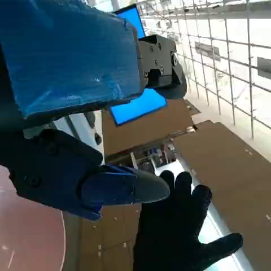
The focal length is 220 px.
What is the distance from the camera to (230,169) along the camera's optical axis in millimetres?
2571

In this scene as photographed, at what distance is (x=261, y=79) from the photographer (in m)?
2.89

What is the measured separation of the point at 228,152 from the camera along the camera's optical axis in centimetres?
281.5

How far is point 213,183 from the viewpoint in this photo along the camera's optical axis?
8.130 ft

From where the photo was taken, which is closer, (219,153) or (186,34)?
(219,153)

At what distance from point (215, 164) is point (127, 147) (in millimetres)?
1476

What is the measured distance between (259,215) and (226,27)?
8.517 ft

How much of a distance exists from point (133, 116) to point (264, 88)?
92.81 inches

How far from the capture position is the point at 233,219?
6.743ft

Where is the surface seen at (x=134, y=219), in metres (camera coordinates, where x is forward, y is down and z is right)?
(2.364, 0.898, -0.008)

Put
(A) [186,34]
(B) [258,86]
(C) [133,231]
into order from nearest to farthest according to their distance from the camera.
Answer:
(C) [133,231] → (B) [258,86] → (A) [186,34]

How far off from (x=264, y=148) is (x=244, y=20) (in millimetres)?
1759

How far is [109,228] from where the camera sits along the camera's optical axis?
2.33 meters

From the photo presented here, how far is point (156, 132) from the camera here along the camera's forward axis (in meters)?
3.80

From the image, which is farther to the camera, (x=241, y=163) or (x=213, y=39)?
(x=213, y=39)

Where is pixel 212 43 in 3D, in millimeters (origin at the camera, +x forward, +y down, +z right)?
(3711, -1571, 1302)

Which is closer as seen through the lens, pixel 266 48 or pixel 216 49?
pixel 266 48

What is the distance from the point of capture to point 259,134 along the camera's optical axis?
129.95 inches

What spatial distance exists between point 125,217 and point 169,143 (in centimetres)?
155.4

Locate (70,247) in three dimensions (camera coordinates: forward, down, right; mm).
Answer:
(2083, 1053, -612)

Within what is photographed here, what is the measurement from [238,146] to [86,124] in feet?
7.74

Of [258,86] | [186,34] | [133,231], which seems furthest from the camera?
[186,34]

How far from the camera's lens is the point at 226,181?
2.44 meters
